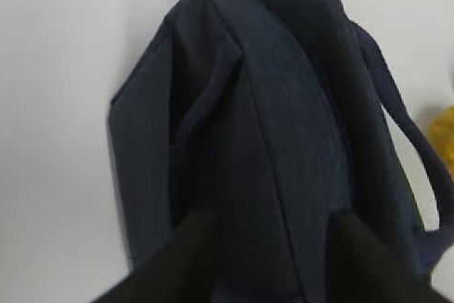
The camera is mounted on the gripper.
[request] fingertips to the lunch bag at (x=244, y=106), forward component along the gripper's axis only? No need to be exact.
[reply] 0.11 m
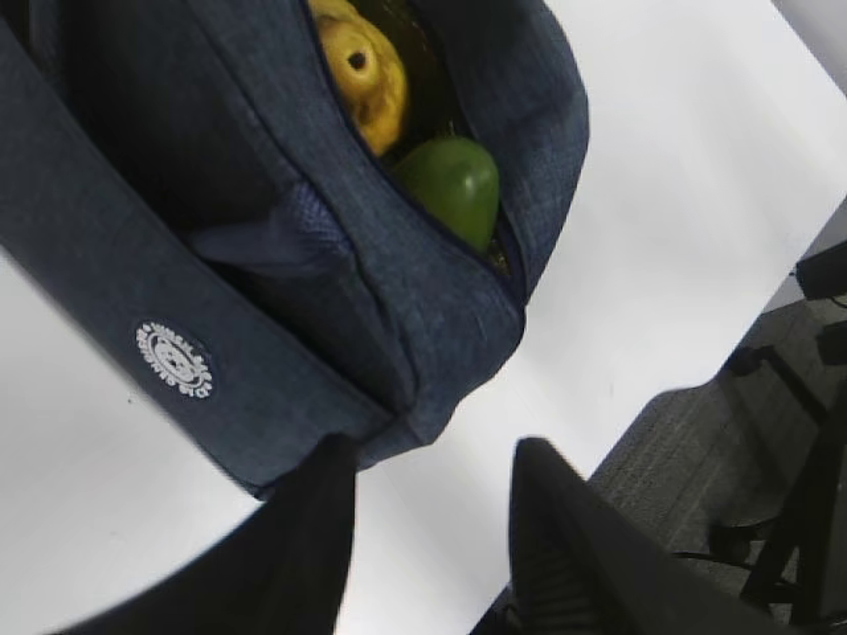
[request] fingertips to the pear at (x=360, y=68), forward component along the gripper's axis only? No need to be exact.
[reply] 0.12 m
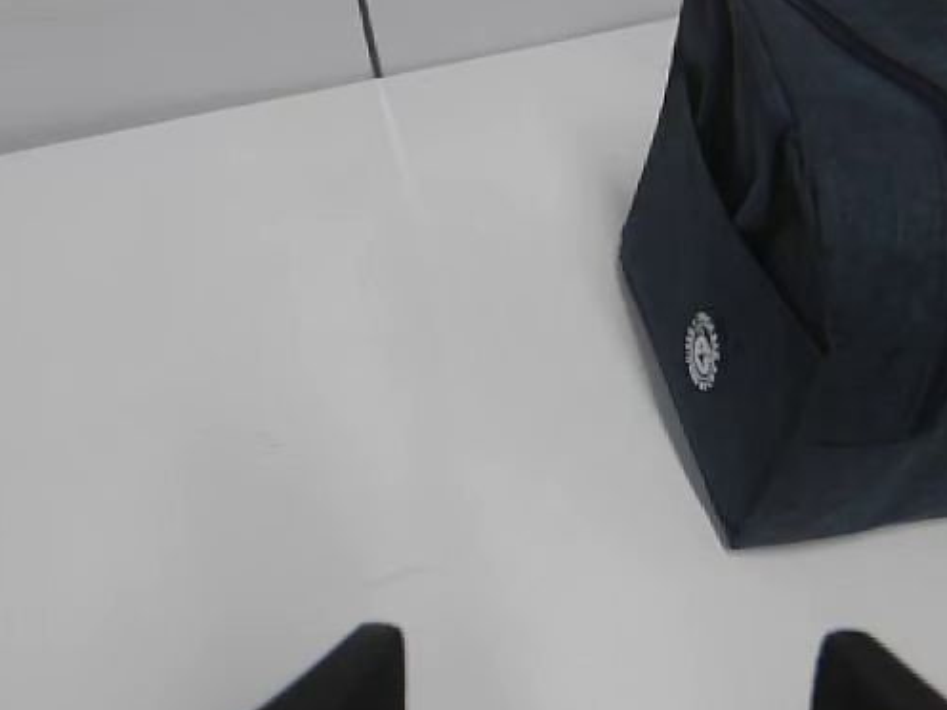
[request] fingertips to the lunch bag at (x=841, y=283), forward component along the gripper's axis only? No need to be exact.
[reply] 0.21 m
